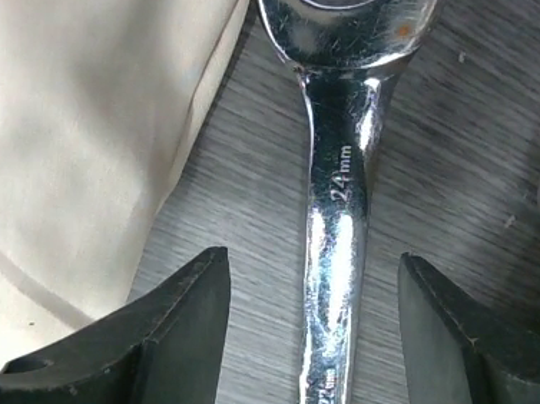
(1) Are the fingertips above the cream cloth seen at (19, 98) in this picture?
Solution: no
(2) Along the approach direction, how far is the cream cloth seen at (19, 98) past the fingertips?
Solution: 8 mm
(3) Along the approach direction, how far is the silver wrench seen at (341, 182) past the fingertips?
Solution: 24 mm
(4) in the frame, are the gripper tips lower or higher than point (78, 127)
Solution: lower
